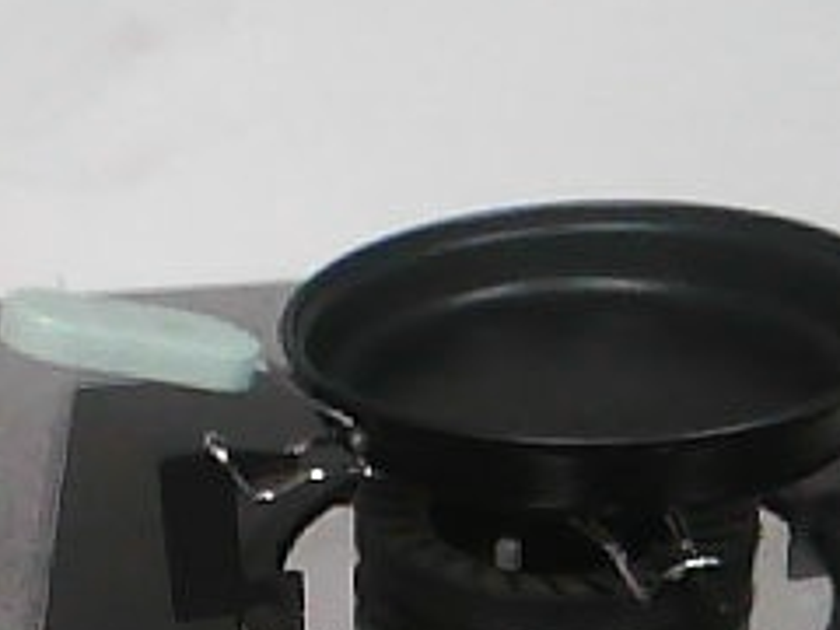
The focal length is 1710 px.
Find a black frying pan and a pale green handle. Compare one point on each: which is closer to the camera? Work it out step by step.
Black frying pan: at (565, 355), depth ≈ 50.2 cm
Pale green handle: at (92, 334), depth ≈ 39.8 cm
Depths: 39.8 < 50.2
Answer: pale green handle
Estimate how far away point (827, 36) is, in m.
0.689
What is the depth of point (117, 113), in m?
0.698
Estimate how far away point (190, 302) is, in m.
0.726
